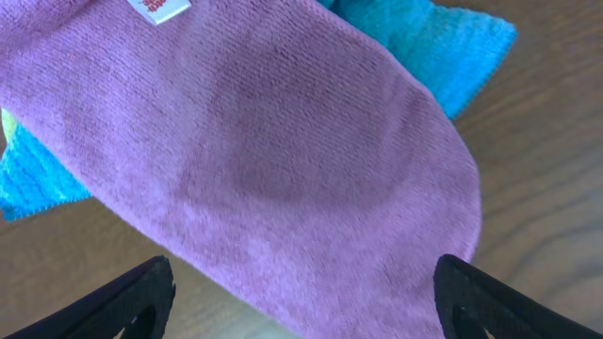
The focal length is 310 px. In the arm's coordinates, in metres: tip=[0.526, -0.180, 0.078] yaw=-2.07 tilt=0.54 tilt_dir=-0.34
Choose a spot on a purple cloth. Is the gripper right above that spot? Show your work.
Purple cloth: at (241, 123)
Spot straight below the gripper: (310, 250)
Gap right in the image ≈ -0.030 m
Gap up in the image ≈ 0.059 m
Image right, in the arm's axes = (cos(yaw), sin(yaw)) = (cos(-2.07), sin(-2.07)) = (-0.479, -0.878)
Image up, in the arm's axes = (-sin(yaw), cos(yaw)) = (0.878, -0.479)
Move = gap right · image right + gap up · image up = -0.030 · (-0.479, -0.878) + 0.059 · (0.878, -0.479) = (0.066, -0.002) m
Target = tip + move = (0.526, -0.180) + (0.066, -0.002) = (0.592, -0.182) m
Length of the move = √(0.066² + (-0.002)²) = 0.066 m
Lined up (within 0.02 m)? 0.066 ≥ 0.02, so no
